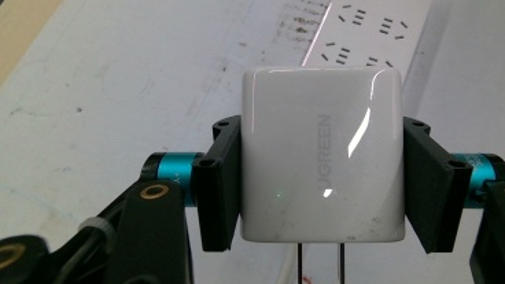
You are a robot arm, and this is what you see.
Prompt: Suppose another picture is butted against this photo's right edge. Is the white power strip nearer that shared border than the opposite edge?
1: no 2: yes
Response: 2

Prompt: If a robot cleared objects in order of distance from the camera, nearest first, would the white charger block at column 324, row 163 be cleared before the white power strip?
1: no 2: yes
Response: 2

